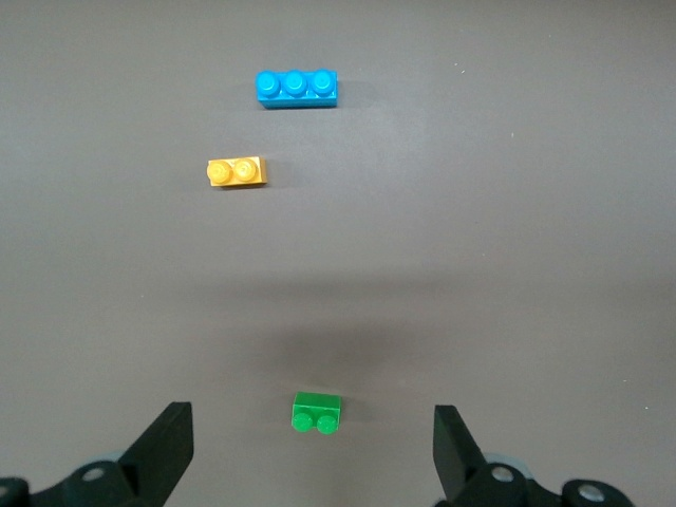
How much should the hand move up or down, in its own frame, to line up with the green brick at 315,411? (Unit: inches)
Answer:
Shift 6.8 inches down.
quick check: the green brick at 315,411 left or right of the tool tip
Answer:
Left, judging by the image.
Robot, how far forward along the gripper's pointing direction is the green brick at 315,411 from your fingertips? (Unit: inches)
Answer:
Still 14.3 inches.
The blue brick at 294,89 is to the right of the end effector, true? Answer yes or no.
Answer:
no
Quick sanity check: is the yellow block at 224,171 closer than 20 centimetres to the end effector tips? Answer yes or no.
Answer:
no
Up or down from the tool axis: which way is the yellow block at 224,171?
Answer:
Shift up.
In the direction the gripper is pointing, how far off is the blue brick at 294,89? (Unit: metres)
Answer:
It's 0.329 metres.
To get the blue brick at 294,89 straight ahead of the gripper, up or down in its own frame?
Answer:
It's up.
